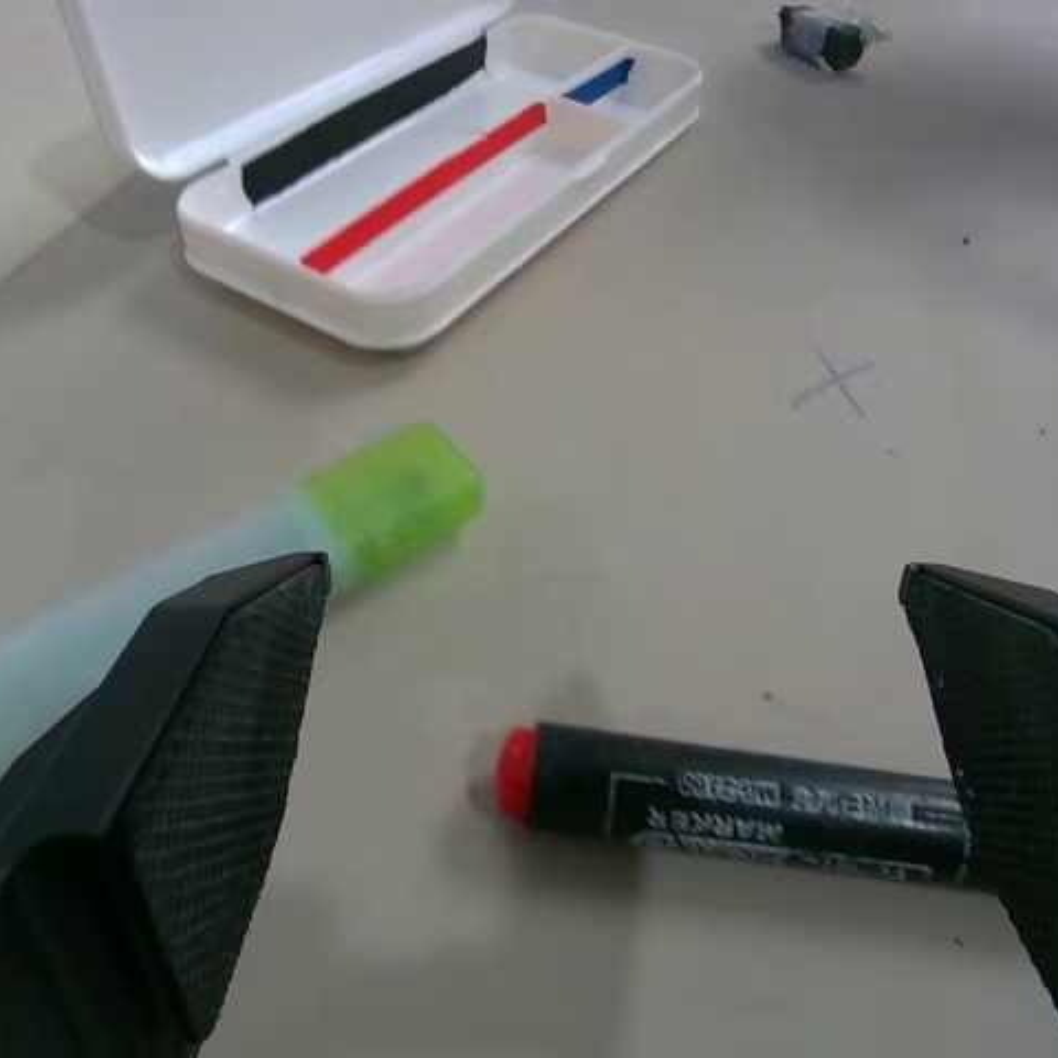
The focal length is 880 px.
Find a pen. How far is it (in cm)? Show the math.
Pixel: (746, 801)
Edge pixels: (731, 857), (746, 752)
Span in pixels = √((746 - 731)² + (857 - 752)²) = 106 px
Real span ≈ 1.9 cm
Distance from the camera = focal length · real span / span in pixels = 880 · 1.9 / 106 = 15.8 cm
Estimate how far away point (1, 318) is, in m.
0.256
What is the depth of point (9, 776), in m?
0.060
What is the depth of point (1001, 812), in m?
0.081
